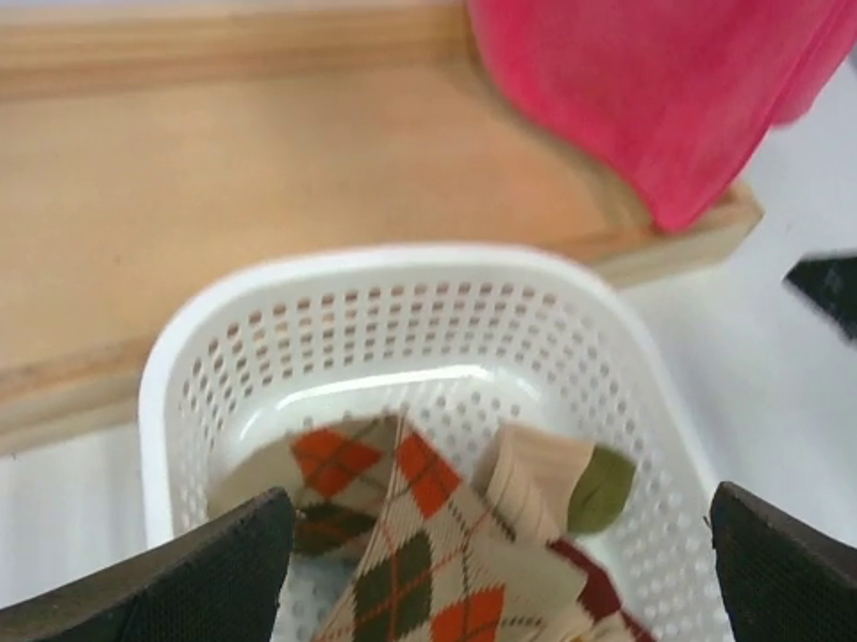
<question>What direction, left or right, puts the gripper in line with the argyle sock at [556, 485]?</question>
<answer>right</answer>
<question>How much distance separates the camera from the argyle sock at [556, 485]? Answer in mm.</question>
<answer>359</answer>
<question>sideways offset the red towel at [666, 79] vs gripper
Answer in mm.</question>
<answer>right by 101</answer>
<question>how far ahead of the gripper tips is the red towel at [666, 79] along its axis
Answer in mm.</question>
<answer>348</answer>
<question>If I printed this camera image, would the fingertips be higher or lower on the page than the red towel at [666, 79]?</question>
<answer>lower</answer>
